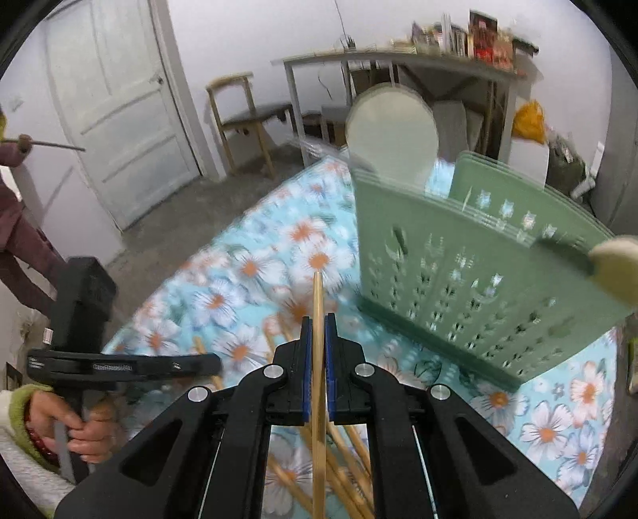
Relative to the camera, the chopstick located at x=318, y=304 sits at a depth of 121 millimetres.
Of the two, point x=380, y=226 and point x=117, y=233, the farther is point x=117, y=233.
From where the picture was taken, point x=270, y=455 is about 138 millimetres away.
Point x=380, y=226 and the chopstick located at x=318, y=304 are 59 millimetres apart.
A string stretched from point x=309, y=454 to point x=194, y=245 would measure 1210 millimetres.
The nearer to the camera, of point x=309, y=454 and point x=194, y=245, is point x=309, y=454.
Of point x=283, y=320 and point x=290, y=441, the one with the larger depth is point x=283, y=320.
The real-world distance between point x=283, y=320 and point x=270, y=455 is approximately 119 millimetres.
